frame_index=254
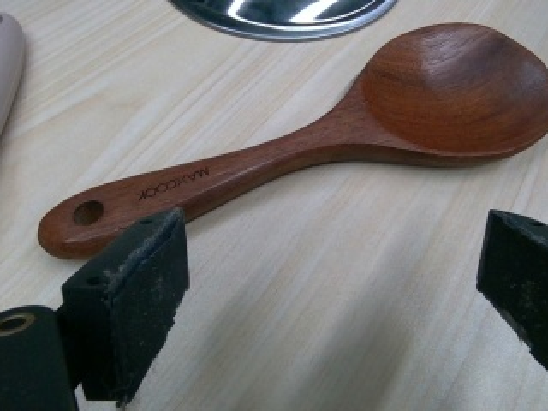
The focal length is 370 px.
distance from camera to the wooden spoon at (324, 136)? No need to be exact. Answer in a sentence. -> Along the camera's viewing axis, the wooden spoon at (324, 136) is 14 cm out.
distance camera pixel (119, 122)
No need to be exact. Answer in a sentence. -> Pixel (119, 122) is at a depth of 16 cm.
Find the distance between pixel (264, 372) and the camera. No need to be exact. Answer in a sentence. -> Measured from the camera, pixel (264, 372) is 12 cm away.
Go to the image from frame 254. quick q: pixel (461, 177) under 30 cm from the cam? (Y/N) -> Y
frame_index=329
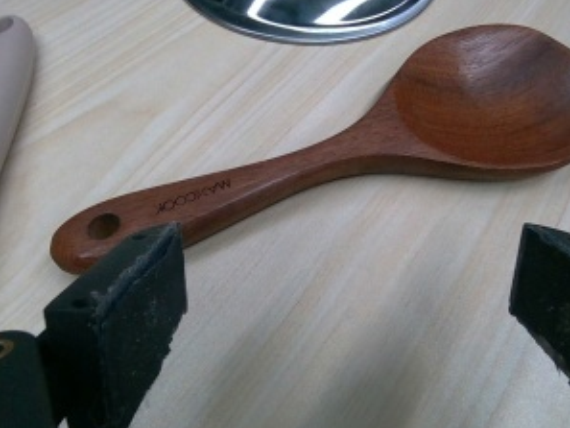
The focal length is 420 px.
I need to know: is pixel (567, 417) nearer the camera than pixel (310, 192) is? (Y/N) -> Y
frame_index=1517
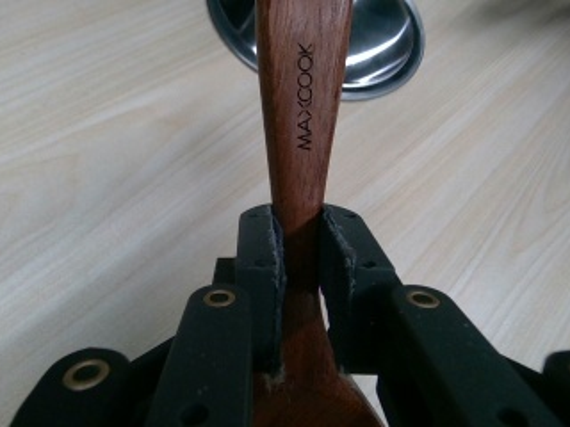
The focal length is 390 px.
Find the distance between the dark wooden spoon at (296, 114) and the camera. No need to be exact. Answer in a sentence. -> The distance between the lens and the dark wooden spoon at (296, 114) is 9 cm.
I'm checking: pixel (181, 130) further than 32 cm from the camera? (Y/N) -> N
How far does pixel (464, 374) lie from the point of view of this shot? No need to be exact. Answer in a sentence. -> Relative to the camera, pixel (464, 374) sits at a depth of 5 cm.
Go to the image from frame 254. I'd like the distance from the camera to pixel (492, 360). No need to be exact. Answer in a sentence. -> The distance from the camera to pixel (492, 360) is 12 cm.
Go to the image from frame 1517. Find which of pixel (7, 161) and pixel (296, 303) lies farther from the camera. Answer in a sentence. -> Comparing pixel (296, 303) and pixel (7, 161), the more distant object is pixel (7, 161).
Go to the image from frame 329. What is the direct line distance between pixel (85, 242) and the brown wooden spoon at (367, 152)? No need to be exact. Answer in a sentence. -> The estimated distance from the brown wooden spoon at (367, 152) to pixel (85, 242) is 10 cm.
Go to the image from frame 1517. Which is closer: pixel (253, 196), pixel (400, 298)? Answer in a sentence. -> Comparing pixel (253, 196) and pixel (400, 298), the smaller distance from the camera belongs to pixel (400, 298).
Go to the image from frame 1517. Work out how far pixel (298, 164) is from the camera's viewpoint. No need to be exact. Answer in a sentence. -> The estimated depth of pixel (298, 164) from the camera is 9 cm.
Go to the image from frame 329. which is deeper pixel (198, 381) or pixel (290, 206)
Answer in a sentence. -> Seen from the camera, of pixel (198, 381) and pixel (290, 206) the further one is pixel (290, 206).
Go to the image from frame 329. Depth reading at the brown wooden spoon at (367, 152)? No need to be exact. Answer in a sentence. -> The camera is separated from the brown wooden spoon at (367, 152) by 15 cm.
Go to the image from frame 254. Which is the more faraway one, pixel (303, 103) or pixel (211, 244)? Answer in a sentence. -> Between pixel (303, 103) and pixel (211, 244), the greater distance from the camera belongs to pixel (303, 103).
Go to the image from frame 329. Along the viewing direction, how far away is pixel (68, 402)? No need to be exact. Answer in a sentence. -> As far as I can tell, pixel (68, 402) is 6 cm from the camera.
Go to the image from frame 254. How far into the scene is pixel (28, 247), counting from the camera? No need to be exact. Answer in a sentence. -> Looking through the camera, pixel (28, 247) is about 14 cm away.
